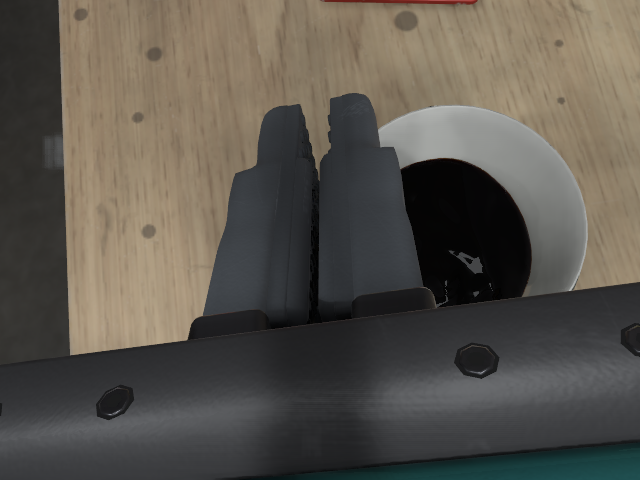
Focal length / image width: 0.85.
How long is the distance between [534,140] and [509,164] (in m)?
0.024

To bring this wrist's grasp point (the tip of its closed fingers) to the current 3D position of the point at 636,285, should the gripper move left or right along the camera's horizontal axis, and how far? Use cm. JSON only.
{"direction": "right", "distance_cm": 3.6}

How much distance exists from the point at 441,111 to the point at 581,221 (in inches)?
2.70

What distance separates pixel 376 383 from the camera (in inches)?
2.41

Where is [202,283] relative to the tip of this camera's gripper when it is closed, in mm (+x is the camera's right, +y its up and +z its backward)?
(-69, -51, -164)

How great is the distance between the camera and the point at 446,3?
1.146 feet

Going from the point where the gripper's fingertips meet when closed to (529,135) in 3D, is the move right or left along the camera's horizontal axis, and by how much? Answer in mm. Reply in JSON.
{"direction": "right", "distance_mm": 82}

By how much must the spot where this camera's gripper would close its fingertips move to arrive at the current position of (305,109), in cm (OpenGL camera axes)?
(-1.0, 5.5, -18.7)

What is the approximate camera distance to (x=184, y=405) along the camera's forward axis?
0.064 metres

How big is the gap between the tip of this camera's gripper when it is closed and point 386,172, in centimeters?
4.5

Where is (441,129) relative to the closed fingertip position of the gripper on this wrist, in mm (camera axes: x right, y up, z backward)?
(51, 21, -83)

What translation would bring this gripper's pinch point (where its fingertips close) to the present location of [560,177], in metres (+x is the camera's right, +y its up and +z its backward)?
(0.093, -0.001, -0.064)

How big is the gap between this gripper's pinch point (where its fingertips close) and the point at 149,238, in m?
0.202

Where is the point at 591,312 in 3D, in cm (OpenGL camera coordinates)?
(3.1, -0.8, -6.3)

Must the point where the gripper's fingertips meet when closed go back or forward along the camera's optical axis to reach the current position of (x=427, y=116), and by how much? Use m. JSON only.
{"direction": "forward", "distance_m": 0.072}

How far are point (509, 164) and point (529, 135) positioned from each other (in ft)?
0.080

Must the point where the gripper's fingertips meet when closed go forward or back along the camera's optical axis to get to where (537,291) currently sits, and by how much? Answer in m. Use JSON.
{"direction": "forward", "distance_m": 0.075}

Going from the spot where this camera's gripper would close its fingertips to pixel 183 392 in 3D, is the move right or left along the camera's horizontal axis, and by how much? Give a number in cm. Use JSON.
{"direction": "left", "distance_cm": 1.8}

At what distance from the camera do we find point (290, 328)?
0.230 ft

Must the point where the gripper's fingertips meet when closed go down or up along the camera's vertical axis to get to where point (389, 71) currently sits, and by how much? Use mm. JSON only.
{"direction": "up", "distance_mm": 79}
